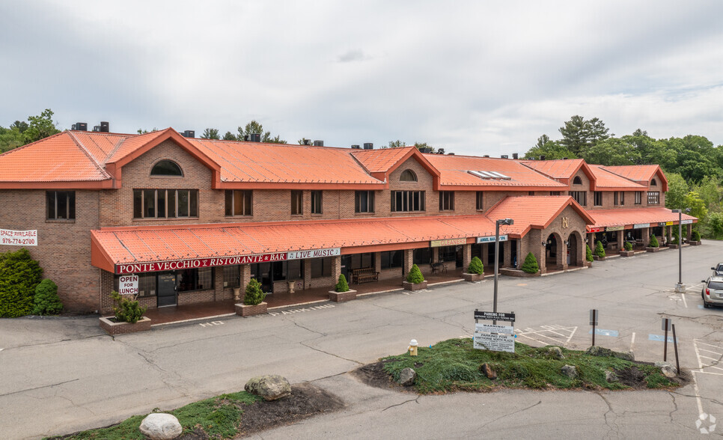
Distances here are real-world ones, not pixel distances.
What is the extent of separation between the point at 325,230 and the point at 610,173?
41.2 metres

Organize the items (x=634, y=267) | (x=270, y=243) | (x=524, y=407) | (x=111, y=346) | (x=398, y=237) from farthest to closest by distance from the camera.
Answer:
(x=634, y=267) > (x=398, y=237) > (x=270, y=243) > (x=111, y=346) > (x=524, y=407)

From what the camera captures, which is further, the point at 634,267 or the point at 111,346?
the point at 634,267

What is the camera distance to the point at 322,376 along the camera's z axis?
56.0 ft

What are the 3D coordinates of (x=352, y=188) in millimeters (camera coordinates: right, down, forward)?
(-535, -1978, 33219)

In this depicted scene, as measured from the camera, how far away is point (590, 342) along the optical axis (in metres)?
21.6

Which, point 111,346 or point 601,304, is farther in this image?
point 601,304

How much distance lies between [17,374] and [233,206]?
13987 mm

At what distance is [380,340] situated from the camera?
70.4 ft

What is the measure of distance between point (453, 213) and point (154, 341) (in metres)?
24.9

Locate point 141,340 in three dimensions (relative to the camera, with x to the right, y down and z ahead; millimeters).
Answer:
(-8637, 4723, 21000)

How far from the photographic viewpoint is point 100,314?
24.5m

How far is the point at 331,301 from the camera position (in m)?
28.7

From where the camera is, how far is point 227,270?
93.1 ft

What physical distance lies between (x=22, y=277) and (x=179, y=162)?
858 cm

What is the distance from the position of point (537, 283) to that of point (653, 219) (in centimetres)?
2560

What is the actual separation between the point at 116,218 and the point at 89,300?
396cm

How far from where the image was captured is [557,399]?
50.6 ft

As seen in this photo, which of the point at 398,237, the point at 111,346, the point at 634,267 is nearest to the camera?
the point at 111,346

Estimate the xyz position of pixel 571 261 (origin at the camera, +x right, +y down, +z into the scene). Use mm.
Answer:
(16717, 3308, 42531)

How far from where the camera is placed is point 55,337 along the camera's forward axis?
20.9 m

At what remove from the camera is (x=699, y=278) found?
3656 cm

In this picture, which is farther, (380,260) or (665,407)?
(380,260)
